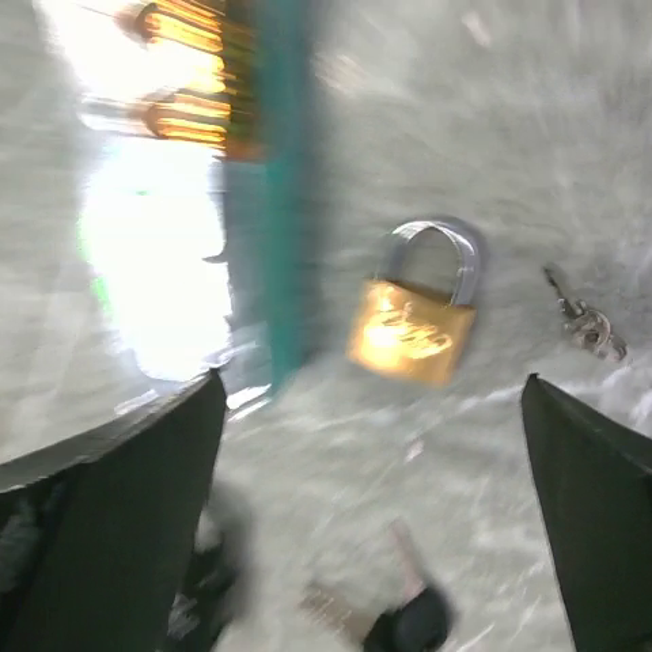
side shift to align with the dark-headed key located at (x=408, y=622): right 1.4cm
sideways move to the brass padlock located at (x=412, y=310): right 1.2cm
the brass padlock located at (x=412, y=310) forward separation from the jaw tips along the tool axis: 3.8cm
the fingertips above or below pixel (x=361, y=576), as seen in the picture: above
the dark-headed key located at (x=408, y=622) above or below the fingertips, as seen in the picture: below
